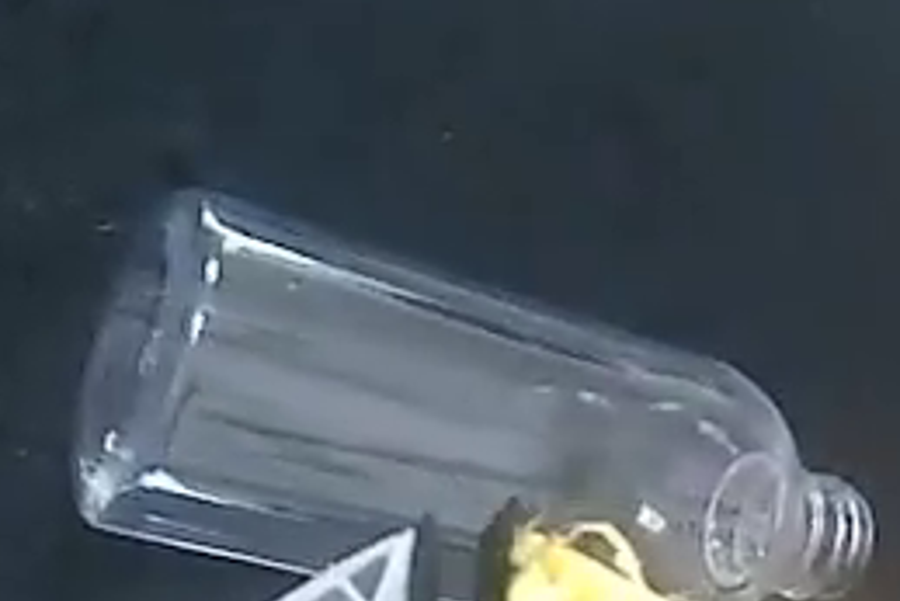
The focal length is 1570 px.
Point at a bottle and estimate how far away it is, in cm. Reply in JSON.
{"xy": [300, 394], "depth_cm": 18.9}
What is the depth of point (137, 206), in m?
0.230
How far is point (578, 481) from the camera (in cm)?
21.5
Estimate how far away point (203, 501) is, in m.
0.188
